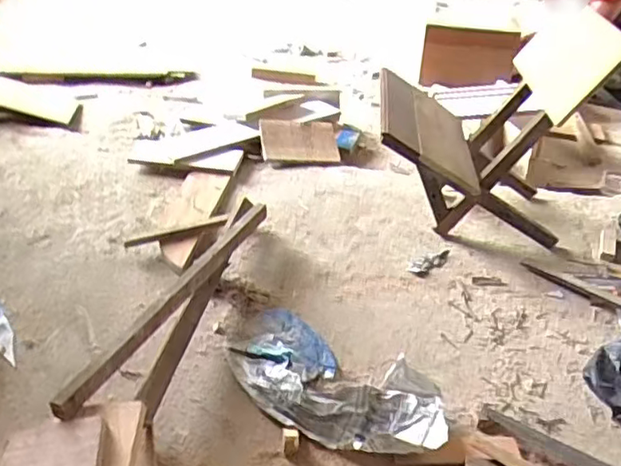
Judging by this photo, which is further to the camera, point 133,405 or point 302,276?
point 302,276

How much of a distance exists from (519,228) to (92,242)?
2.898 feet

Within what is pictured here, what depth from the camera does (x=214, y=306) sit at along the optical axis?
1080 millimetres

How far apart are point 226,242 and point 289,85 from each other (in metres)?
1.208

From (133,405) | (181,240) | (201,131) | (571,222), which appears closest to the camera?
(133,405)

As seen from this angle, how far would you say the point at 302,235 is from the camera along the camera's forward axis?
1.267 metres

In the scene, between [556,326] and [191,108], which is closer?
[556,326]

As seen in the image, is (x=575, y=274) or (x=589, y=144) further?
(x=589, y=144)

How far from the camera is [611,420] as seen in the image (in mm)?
898

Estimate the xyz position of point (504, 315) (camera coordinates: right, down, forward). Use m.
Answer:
(0.349, 0.149, 1.100)

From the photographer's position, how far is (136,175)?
144.3 centimetres

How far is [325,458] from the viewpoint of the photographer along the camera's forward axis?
2.722ft

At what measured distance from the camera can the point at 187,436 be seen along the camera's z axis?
853 millimetres

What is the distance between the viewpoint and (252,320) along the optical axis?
1.034 metres

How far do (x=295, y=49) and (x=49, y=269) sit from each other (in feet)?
4.422

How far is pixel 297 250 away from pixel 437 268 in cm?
28.0

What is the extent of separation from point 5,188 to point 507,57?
154.3cm

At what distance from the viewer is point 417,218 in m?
1.357

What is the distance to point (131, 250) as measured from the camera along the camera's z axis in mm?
1187

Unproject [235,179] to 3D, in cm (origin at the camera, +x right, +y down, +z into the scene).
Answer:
(-17.4, -12.5, 140.9)

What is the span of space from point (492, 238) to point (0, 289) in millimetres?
981

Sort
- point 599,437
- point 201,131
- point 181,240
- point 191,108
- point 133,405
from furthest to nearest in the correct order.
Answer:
point 191,108 → point 201,131 → point 181,240 → point 599,437 → point 133,405

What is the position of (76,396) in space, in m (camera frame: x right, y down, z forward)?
(-0.289, 0.202, 0.752)
